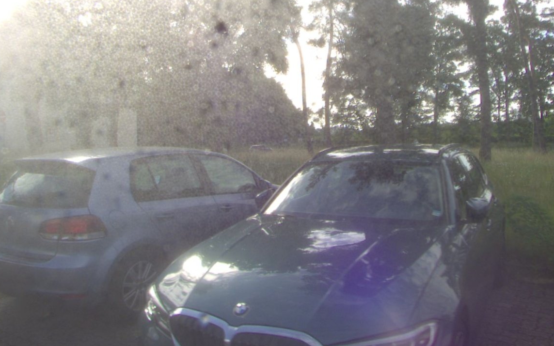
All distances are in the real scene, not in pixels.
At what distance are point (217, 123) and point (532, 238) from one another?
62.7 ft

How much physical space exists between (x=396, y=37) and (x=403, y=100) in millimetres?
2470

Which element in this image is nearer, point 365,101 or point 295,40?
point 295,40

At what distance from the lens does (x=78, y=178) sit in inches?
161

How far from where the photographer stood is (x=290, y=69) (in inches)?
882

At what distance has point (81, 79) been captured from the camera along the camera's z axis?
27.5 metres

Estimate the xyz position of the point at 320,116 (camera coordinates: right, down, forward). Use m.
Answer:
(4.85, -6.05, 52.37)

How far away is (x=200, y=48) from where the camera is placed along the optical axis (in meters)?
27.4

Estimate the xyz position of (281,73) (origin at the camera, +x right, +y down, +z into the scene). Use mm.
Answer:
(216, -4512, 22331)

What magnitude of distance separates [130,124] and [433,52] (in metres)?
60.0

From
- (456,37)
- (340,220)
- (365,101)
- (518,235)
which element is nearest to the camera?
(340,220)

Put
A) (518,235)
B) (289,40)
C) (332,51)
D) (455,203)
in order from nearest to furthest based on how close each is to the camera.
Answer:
(455,203) < (518,235) < (289,40) < (332,51)

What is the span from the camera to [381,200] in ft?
16.7

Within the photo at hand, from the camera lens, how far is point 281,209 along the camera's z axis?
3.92 m

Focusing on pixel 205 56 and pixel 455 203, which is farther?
pixel 205 56

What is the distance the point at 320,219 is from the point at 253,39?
398 cm

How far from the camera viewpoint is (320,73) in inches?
2080

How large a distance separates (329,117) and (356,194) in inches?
1774

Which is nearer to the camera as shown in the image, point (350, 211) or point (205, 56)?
point (350, 211)

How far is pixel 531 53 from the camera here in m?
44.1

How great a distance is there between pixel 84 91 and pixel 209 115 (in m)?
8.01

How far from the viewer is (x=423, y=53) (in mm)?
8843

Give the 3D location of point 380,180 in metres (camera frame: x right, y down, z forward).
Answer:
(0.83, 0.06, 3.81)
